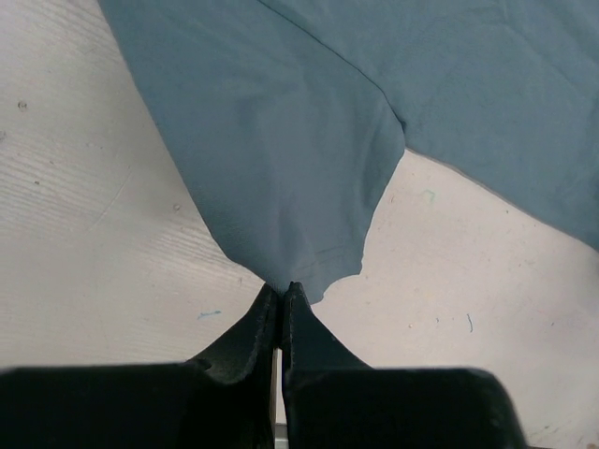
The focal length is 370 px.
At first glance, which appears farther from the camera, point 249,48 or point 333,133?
point 333,133

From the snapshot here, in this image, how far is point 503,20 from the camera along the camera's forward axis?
280 mm

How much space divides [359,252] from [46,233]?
0.679 ft

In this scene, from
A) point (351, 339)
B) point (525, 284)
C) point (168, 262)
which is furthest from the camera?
point (525, 284)

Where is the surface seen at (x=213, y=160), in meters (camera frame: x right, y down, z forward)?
(-0.056, -0.041, 0.224)

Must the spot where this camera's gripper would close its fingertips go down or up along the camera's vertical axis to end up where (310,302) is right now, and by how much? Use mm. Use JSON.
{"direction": "down", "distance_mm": 33}

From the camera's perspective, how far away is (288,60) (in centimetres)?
22.6

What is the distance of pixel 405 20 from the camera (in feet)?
0.82

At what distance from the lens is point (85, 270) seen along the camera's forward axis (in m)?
0.22

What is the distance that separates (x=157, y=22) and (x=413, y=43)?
17.0 centimetres

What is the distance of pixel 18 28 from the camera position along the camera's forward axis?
0.583ft

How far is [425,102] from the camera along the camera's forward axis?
274 millimetres

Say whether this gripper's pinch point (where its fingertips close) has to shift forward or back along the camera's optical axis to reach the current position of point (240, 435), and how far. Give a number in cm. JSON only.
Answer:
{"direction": "back", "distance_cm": 9.3}

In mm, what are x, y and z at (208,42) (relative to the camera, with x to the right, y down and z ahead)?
(-56, -106, 207)

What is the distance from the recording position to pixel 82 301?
0.730ft

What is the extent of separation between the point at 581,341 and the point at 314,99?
462mm

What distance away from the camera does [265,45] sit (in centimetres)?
21.8

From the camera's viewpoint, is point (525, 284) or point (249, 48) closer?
point (249, 48)

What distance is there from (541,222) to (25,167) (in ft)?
1.39

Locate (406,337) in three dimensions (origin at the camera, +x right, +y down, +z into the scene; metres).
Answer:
(0.093, 0.101, 0.334)

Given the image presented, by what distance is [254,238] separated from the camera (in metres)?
0.24

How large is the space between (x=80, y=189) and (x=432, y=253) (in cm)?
26.8

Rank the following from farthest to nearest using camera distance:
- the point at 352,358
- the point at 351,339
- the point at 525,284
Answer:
the point at 525,284 > the point at 351,339 > the point at 352,358

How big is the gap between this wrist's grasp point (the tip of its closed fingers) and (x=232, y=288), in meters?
0.12

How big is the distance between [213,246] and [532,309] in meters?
0.35

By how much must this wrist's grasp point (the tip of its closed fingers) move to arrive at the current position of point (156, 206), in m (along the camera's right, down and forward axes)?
(-0.083, -0.037, 0.075)

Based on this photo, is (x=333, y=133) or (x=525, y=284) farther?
(x=525, y=284)
